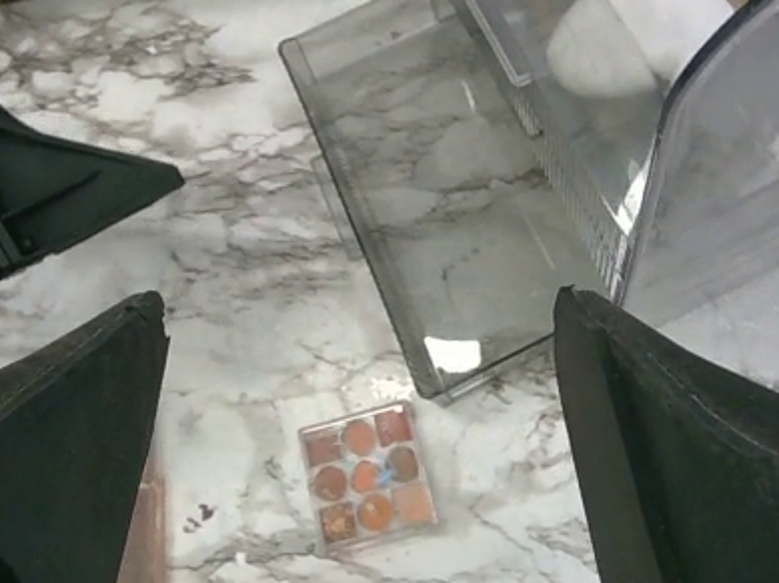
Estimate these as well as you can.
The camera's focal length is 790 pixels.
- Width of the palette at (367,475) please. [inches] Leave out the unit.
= 2.5
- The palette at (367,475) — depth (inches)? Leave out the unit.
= 17.1
